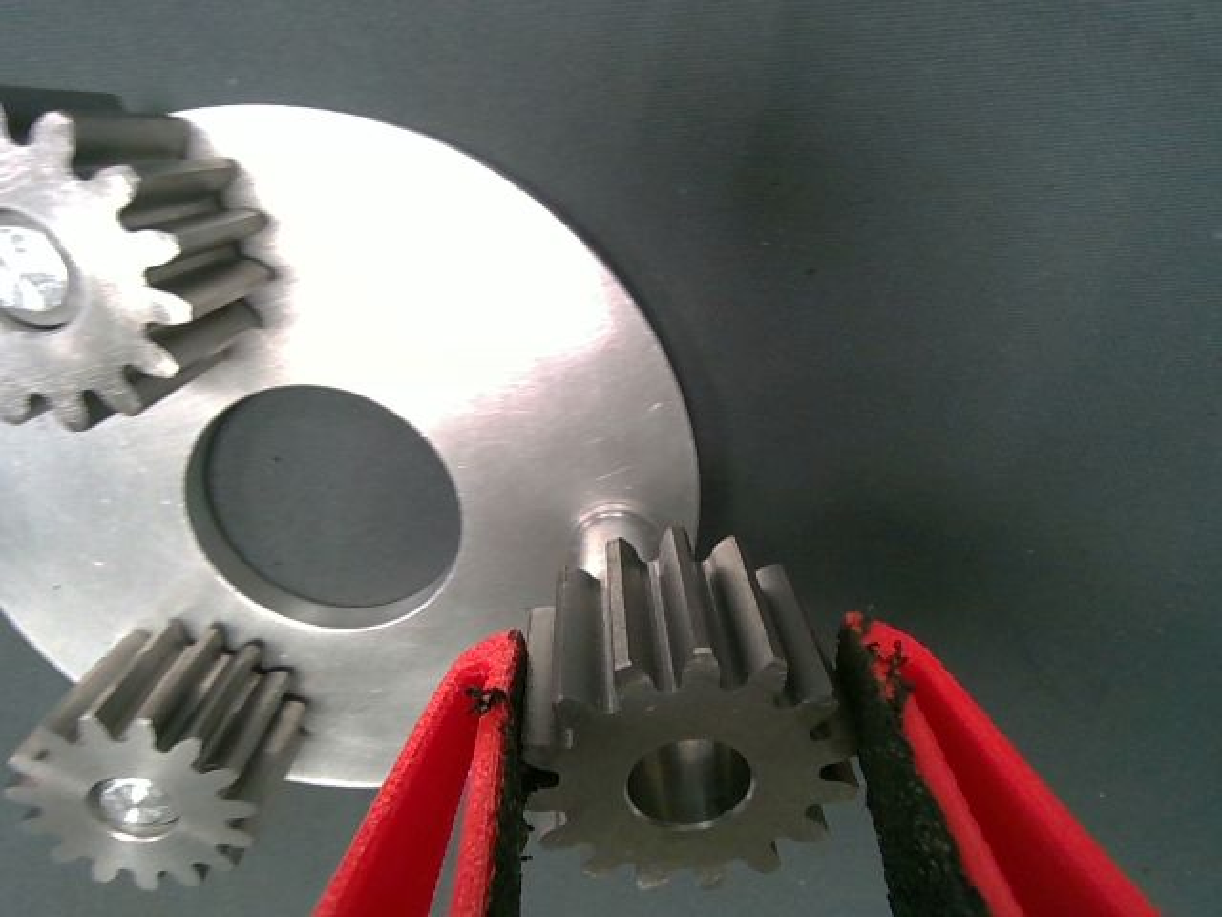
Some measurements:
[INFO] the smaller gear depth value: 8.3cm
[INFO] the smaller gear grasp width: 3.5cm
